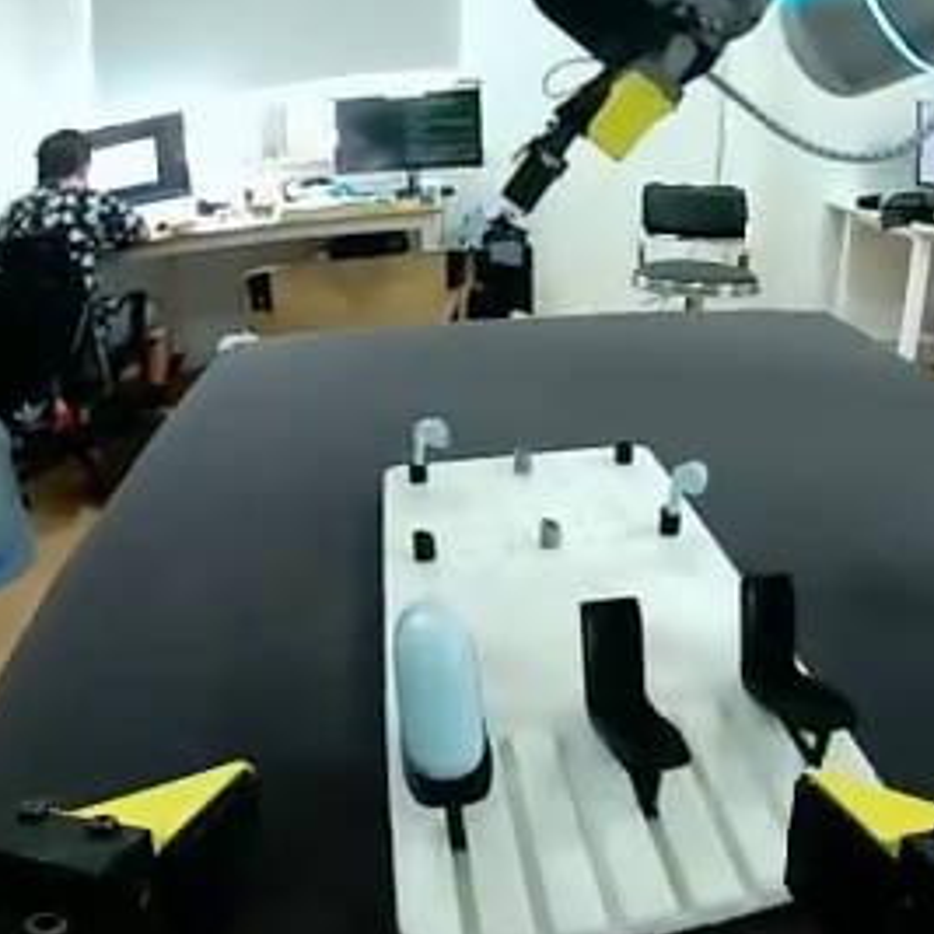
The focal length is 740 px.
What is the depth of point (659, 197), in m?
2.072
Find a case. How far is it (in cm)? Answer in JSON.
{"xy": [442, 690], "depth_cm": 19.7}
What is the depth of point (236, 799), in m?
0.097
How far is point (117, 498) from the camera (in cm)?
42.6
